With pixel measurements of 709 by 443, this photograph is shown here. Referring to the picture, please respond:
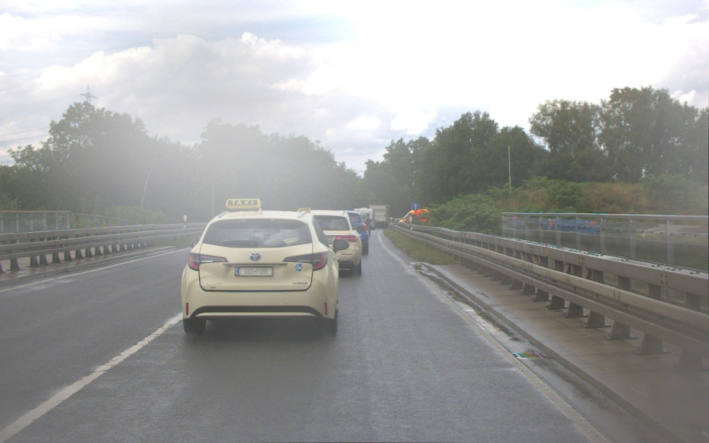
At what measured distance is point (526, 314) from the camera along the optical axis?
16626 millimetres

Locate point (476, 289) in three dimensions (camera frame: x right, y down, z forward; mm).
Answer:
(2136, 1238, 21661)

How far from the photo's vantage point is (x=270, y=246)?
1352 cm

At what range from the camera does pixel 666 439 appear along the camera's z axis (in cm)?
816

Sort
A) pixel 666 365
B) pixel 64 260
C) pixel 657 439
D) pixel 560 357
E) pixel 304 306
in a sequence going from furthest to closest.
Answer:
pixel 64 260, pixel 304 306, pixel 560 357, pixel 666 365, pixel 657 439

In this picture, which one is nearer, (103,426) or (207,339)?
(103,426)

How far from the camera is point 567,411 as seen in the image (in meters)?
9.26

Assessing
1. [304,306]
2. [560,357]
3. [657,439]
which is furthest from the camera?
[304,306]

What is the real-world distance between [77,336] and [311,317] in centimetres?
296

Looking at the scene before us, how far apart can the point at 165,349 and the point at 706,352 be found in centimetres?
623

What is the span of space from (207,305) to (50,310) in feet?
17.6

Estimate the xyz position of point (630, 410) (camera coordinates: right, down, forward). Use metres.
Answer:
(2.02, 1.39, 9.18)

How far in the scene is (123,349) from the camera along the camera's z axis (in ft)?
43.7

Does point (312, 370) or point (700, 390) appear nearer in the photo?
point (700, 390)

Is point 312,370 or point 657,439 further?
point 312,370

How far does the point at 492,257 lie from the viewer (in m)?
24.1

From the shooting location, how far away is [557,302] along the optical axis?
1815 cm

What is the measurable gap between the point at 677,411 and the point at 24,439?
4428mm

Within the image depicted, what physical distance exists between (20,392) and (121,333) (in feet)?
14.9

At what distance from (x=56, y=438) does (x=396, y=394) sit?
293cm

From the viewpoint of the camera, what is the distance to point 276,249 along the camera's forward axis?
13.5 meters

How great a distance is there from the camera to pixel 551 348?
13190 mm

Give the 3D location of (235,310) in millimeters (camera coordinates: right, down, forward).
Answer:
(-1241, 983, 13416)
